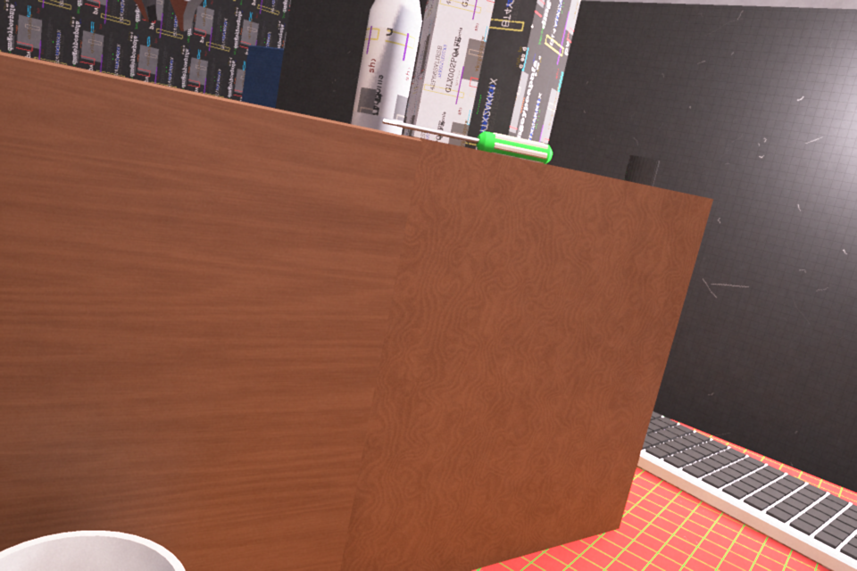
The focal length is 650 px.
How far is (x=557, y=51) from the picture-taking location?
525mm

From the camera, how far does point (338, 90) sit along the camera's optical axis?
3.923 ft

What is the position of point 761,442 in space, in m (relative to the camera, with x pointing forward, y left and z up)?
(0.798, -0.408, -0.193)

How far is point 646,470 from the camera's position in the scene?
0.62 metres

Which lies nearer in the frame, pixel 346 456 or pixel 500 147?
pixel 346 456

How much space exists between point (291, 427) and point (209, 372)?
0.05 meters

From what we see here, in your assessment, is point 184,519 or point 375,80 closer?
point 184,519

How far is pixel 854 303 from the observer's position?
28.89 inches

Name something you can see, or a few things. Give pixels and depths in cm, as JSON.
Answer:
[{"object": "keyboard", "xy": [753, 493], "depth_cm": 57.9}]

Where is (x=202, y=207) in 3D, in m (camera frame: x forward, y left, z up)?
(0.256, 0.089, 0.031)

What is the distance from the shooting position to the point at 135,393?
0.864 ft

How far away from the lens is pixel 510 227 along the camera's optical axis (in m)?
0.36

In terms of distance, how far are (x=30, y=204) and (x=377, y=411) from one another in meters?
0.18

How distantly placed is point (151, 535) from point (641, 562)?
34.1 centimetres

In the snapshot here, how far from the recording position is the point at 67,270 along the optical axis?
0.24 m

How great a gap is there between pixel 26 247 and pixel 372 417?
0.18 m

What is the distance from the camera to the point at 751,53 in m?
0.79

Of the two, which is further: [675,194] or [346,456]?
[675,194]
